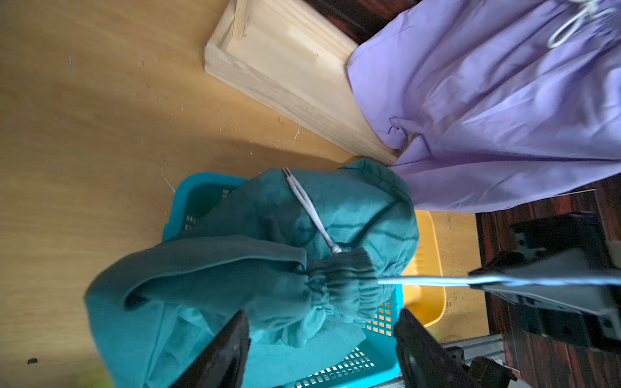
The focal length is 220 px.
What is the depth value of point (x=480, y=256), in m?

0.696 m

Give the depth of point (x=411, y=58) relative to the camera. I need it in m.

0.503 m

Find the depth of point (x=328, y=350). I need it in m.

0.283 m

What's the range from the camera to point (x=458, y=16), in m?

0.432 m

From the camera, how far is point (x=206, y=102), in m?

0.385 m

